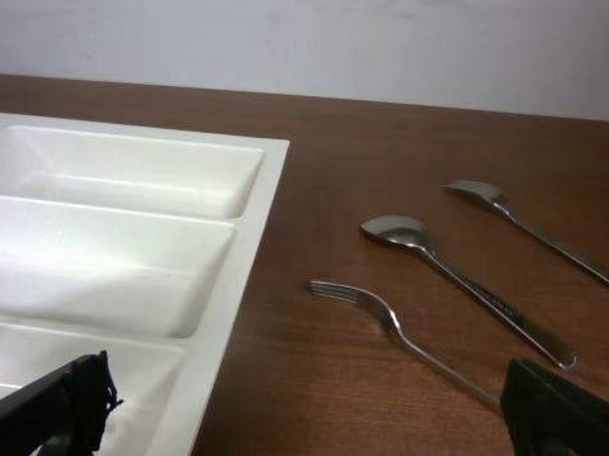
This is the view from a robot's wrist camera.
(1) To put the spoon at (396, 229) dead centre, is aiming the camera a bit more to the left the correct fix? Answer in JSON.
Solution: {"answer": "no"}
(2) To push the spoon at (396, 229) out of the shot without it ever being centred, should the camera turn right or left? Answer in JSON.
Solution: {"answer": "left"}
